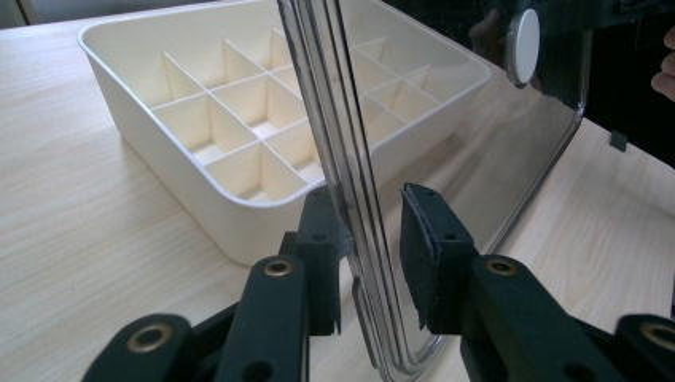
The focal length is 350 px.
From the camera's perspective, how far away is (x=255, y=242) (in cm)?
19.8

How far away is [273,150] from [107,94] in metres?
0.124

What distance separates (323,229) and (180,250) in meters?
0.175

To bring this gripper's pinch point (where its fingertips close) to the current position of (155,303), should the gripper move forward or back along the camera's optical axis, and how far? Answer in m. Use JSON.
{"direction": "forward", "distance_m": 0.087}

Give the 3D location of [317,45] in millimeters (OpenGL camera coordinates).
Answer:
(-4, 30, -72)

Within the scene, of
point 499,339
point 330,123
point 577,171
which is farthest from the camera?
point 577,171

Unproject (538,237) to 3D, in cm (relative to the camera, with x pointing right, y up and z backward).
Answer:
(18.2, -4.3, -30.7)

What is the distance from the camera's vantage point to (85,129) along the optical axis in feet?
0.888

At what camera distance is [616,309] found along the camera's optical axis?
0.275 metres

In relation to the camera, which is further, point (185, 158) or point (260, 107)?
point (260, 107)

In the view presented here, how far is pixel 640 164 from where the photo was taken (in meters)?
0.438

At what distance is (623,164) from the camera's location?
42.8 cm

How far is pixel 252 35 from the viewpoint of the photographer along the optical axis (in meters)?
0.331

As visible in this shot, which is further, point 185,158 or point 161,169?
point 161,169

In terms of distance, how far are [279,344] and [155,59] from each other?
29.3 centimetres

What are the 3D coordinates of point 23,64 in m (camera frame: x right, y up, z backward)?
(-0.278, 0.112, -0.304)

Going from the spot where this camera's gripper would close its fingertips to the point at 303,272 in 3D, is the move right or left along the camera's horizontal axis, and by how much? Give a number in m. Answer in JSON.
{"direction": "left", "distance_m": 0.017}

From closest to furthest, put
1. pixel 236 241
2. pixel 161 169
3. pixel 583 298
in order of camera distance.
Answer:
pixel 236 241 < pixel 161 169 < pixel 583 298

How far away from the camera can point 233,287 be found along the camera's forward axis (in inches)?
8.49

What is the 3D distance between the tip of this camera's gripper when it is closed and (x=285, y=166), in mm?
125

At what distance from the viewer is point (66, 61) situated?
0.319 metres

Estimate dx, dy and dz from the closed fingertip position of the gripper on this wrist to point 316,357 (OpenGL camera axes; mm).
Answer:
(-22, -91, -88)

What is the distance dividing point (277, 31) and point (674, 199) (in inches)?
19.32

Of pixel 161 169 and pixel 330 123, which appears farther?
pixel 161 169

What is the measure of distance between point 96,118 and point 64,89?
4.8 centimetres

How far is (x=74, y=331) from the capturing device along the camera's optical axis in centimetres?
18.1

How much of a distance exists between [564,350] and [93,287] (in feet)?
0.754
